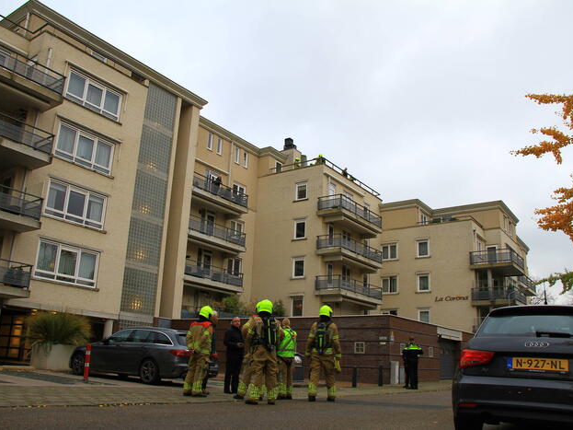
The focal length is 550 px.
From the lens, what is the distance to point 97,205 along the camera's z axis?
1099 inches

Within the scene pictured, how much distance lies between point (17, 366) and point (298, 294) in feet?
73.7

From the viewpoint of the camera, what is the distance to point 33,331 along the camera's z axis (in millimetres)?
19734

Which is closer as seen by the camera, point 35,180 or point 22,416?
point 22,416

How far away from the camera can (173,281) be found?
3286 cm

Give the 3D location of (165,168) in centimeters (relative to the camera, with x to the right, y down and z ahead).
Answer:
(-728, -281, 3289)

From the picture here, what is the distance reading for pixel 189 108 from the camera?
36.2m

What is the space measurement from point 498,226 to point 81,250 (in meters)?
38.1

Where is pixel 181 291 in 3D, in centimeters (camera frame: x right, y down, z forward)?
(-632, 460, 3304)

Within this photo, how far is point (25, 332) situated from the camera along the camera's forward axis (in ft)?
68.3

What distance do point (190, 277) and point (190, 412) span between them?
25.6 m

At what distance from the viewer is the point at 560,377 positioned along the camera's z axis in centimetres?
551

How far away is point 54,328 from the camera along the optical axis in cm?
1975

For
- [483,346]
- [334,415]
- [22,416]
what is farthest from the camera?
[334,415]

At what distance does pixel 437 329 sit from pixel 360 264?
10.9 meters

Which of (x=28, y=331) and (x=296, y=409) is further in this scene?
(x=28, y=331)

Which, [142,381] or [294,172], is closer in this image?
[142,381]

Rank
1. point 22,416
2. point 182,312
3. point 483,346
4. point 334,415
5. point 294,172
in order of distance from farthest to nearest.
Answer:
point 294,172 > point 182,312 > point 334,415 > point 22,416 > point 483,346

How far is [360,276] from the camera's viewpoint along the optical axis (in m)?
44.1

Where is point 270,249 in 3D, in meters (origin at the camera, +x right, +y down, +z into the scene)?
(-1.21, 2.70, 42.35)

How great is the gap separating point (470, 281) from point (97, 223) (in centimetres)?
3104

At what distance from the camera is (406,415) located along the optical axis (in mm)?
10059

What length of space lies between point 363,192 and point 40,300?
96.1 feet
